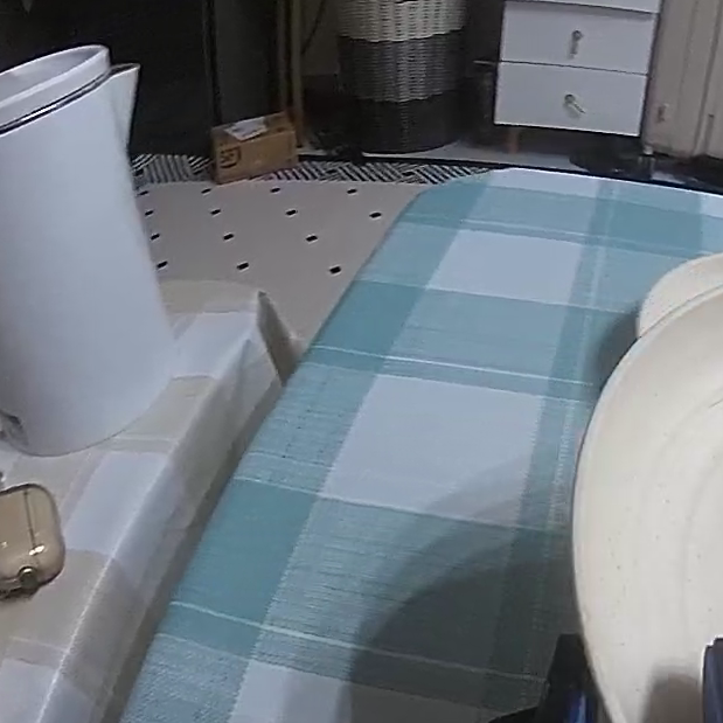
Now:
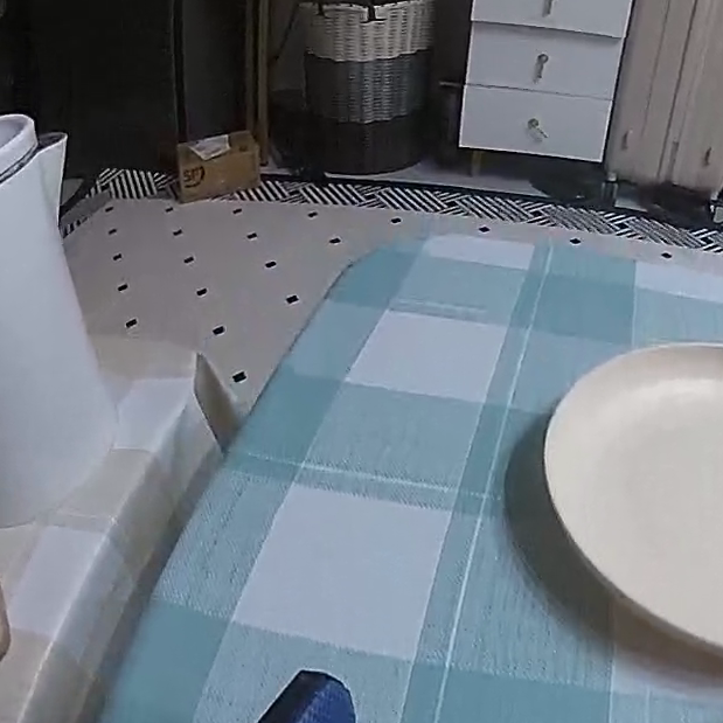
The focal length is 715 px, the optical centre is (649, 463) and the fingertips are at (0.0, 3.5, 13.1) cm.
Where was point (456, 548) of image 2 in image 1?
[550, 427]
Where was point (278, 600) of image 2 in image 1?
[369, 476]
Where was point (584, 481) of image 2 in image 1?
[675, 363]
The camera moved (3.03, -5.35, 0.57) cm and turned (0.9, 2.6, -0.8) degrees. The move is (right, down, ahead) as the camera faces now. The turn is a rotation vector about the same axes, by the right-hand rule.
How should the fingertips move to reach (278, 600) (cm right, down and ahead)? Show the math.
Match in image 1: (369, 476)
Lens distortion: too large to triangulate
Depth by eye ≈ 28.6 cm
Right of the camera ≈ -16.7 cm
Down from the camera ≈ 6.2 cm
From the fingertips = (right, down, depth) − fingertips = (-16.7, 6.2, 28.6) − (0.0, 3.5, 13.1) = (-16.7, 2.7, 15.5) cm
Would closing now pinch that exact spot? no
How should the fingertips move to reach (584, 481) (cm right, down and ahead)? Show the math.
Match in image 1: (675, 363)
Lens distortion: small
Without the rotation = (675, 363) rotated by (-0.9, -2.6, 0.8) degrees = (644, 375)
Disparity in y = 375 − 481 = -106 px
Pixels from centre = 375 − 463 = -88 px
Depth = (focal length × move down − pixels from centre × move ahead) / disparity = (715 × (-5.35) − (-88) × 0.57) / (-106) = (-3825.25 − (-50.16)) / (-106) = -3775.09 / (-106) = 35.6 cm
Right of the camera = (x − centre x) × depth / focal length = (584 − 649) × 35.6 / 715 = -3.2 cm
Down from the camera = (y − centre y) × depth / focal length = (481 − 463) × 35.6 / 715 = 0.9 cm
From the fingertips = (right, down, depth) − fingertips = (-3.2, 0.9, 35.6) − (0.0, 3.5, 13.1) = (-3.2, -2.6, 22.5) cm
Would closing now pinch that exact spot? no
